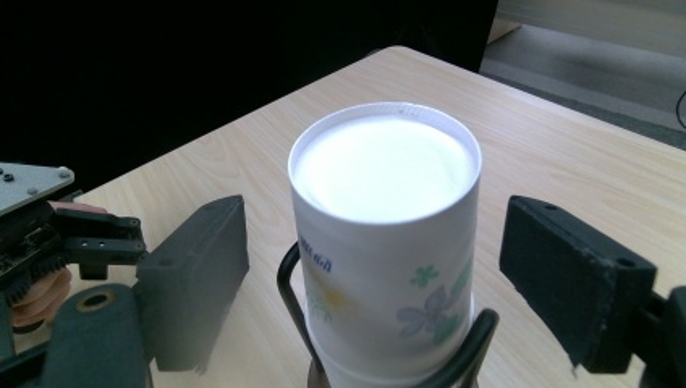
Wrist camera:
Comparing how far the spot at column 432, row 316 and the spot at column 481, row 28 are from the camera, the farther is the spot at column 481, row 28.
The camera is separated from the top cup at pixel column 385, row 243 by 0.089m.
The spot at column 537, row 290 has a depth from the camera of 0.085m.
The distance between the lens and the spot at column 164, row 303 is 0.065m.
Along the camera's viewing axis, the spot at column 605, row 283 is 0.065m out.
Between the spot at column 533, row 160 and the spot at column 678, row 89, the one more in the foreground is the spot at column 533, row 160.
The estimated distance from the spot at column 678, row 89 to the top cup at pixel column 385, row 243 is 2.012m.
